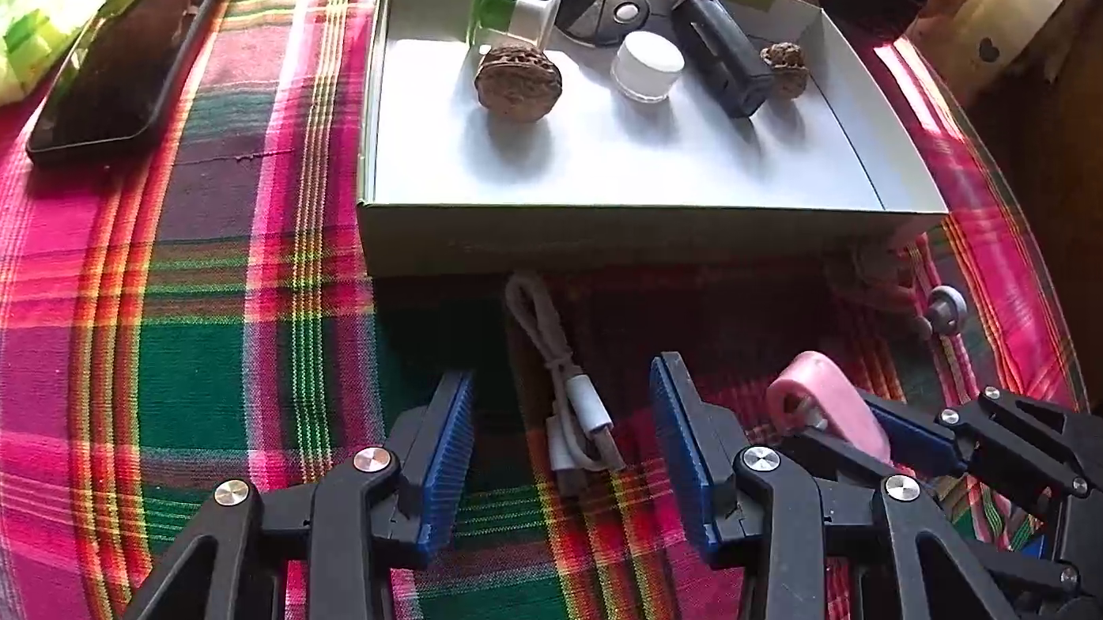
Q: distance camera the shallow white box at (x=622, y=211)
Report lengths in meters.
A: It's roughly 0.120 meters from the lens.
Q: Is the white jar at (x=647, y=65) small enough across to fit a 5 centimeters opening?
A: Yes.
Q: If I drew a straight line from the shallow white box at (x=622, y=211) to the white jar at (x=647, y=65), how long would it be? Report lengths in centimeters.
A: I get 8.6 centimeters.
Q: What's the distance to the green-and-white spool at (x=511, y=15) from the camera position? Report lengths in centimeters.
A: Its depth is about 16.6 centimeters.
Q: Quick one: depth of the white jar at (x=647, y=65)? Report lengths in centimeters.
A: 17.8 centimeters or so.
